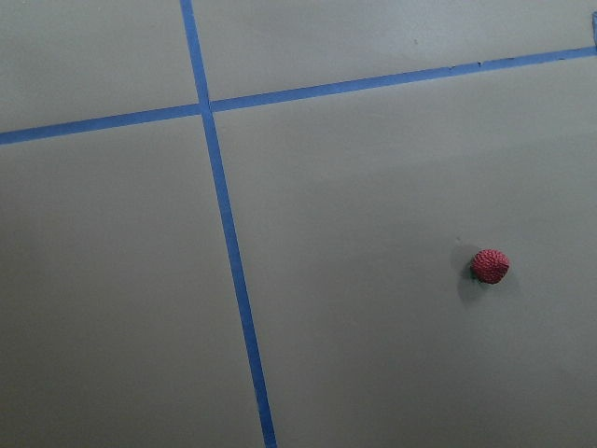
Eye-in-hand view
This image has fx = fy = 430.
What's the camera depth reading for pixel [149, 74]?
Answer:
15in
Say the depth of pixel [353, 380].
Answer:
15in
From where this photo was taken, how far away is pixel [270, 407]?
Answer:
15in
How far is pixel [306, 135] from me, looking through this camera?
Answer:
15in
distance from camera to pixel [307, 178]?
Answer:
15in
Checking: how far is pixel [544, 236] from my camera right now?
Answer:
16in
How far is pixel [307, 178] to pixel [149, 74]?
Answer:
6in
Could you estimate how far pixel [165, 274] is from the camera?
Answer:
14in
